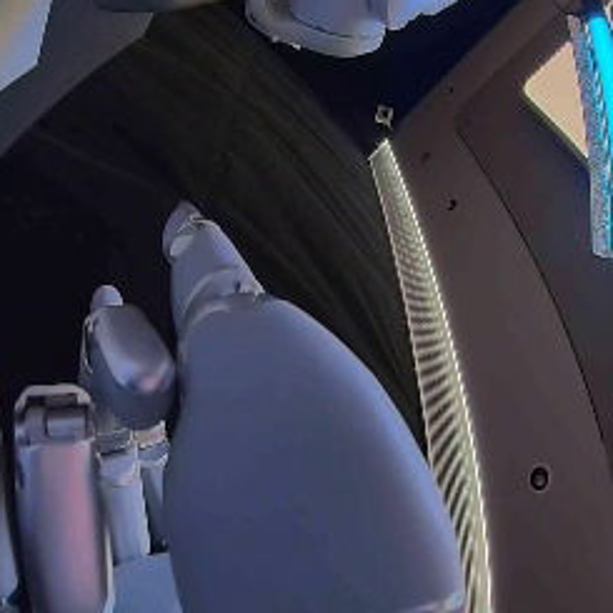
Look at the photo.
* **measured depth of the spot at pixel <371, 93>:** 276 centimetres
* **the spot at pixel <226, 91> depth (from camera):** 147 centimetres
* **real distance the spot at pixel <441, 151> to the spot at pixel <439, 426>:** 168 centimetres
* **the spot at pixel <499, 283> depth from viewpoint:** 173 centimetres
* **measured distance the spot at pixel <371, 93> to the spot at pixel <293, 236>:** 198 centimetres
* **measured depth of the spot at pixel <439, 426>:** 161 centimetres
